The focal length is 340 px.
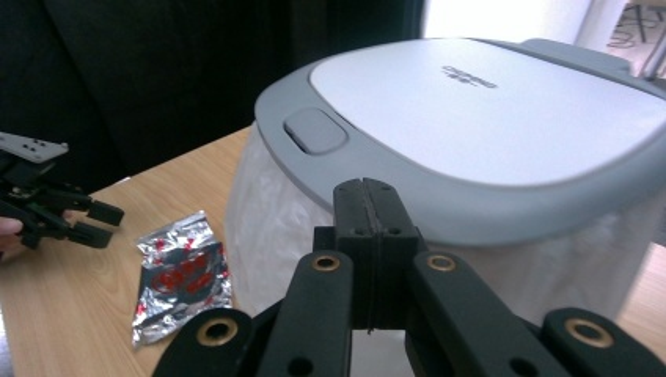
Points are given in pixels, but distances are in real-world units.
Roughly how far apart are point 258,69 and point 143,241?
1228 mm

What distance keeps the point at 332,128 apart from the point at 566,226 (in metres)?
0.103

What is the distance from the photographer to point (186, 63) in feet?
4.143

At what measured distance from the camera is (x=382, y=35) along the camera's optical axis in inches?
66.27

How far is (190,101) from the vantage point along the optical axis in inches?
52.83

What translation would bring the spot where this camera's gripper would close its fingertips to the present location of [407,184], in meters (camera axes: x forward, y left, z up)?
(0.007, -0.018, 0.010)

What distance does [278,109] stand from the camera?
0.181m

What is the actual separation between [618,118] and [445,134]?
8.4 centimetres

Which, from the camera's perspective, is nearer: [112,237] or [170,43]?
[112,237]

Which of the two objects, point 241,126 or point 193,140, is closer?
point 193,140

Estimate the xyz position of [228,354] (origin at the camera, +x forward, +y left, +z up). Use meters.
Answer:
(0.050, 0.015, -0.024)

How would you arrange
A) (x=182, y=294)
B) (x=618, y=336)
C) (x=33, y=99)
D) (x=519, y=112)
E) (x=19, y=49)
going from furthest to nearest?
(x=33, y=99), (x=19, y=49), (x=182, y=294), (x=519, y=112), (x=618, y=336)

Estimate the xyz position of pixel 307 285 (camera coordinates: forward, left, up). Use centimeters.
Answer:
(6.5, 0.5, -1.8)

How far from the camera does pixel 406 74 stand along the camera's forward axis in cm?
20.3

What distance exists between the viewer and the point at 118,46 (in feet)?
3.583

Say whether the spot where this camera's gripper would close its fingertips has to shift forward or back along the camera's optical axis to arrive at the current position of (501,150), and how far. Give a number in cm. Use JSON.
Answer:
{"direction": "forward", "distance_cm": 3.3}

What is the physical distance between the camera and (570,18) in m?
1.358

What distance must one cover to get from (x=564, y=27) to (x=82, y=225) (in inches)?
68.51

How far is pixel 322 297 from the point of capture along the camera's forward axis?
0.061 metres

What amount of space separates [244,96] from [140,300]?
1.271 metres

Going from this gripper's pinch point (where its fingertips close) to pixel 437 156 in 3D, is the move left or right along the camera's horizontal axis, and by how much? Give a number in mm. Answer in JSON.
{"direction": "right", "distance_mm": 33}

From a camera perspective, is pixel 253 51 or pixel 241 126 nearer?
pixel 253 51

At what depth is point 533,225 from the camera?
4.03 inches

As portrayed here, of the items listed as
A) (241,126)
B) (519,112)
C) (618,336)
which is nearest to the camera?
(618,336)

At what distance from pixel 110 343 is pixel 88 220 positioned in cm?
20.1

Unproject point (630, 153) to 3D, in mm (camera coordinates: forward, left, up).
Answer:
(141, -125, 15)

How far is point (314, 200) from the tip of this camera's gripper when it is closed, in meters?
0.019
